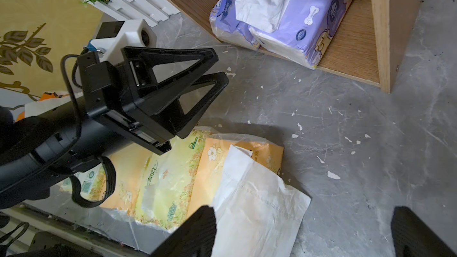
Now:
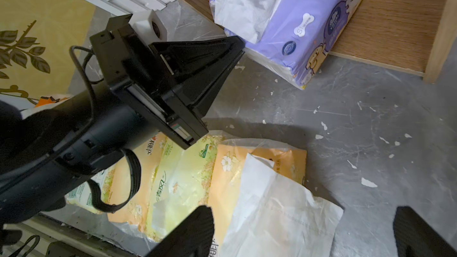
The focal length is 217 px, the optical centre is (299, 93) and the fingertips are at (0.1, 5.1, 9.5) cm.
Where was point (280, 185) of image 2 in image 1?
[256, 171]
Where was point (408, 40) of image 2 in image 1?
[369, 57]
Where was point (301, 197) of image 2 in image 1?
[273, 184]
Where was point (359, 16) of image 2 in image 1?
[333, 35]
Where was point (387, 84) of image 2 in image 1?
[353, 93]
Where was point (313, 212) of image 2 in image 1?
[284, 198]
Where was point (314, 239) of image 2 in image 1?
[283, 221]
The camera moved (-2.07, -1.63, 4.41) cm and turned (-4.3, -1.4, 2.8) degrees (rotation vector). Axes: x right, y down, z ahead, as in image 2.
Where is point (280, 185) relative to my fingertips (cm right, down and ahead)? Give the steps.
Match in image 1: (256, 171)
Lens distortion: small
Without the rotation = (256, 171) rotated by (4.3, 1.4, -2.8) degrees = (266, 155)
Shift in y = 155 - 185 = -30 px
Pixels from centre = 155 - 93 = 62 px
Depth = (focal length * move down - pixels from centre * move ahead) / shift = (217 * (-1.63) - 62 * 4.41) / (-30) = (-353.71 - 273.42) / (-30) = -627.13 / (-30) = 20.9 cm
Right of the camera ~ -1.9 cm
Down from the camera ~ 8.2 cm
From the fingertips = (right, down, depth) - fingertips = (-1.9, 8.2, 20.9) - (0.1, 5.1, 9.5) = (-2.0, 3.1, 11.4) cm
Between the fingers? no
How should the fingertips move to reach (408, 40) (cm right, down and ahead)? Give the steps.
Match in image 1: (369, 57)
Lens distortion: small
Without the rotation = (369, 57) rotated by (4.3, 1.4, -2.8) degrees = (374, 36)
Shift in x = 374 - 408 = -34 px
Pixels from centre = 374 - 299 = 75 px
Depth = (focal length * move right - pixels from centre * move ahead) / shift = (217 * (-2.07) - 75 * 4.41) / (-34) = (-449.19 - 330.75) / (-34) = -779.94 / (-34) = 22.9 cm
Right of the camera ~ 11.4 cm
Down from the camera ~ -5.3 cm
From the fingertips = (right, down, depth) - fingertips = (11.4, -5.3, 22.9) - (0.1, 5.1, 9.5) = (11.3, -10.4, 13.4) cm
Between the fingers? no
